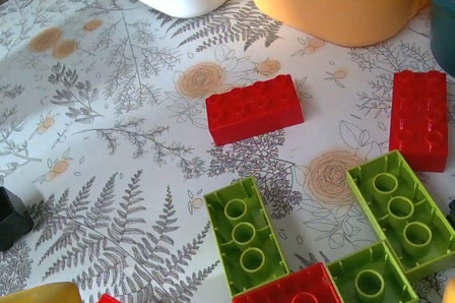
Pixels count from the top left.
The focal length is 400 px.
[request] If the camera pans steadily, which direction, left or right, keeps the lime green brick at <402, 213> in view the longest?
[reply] right
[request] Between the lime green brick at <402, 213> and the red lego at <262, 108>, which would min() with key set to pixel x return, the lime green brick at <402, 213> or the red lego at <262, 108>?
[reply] the red lego
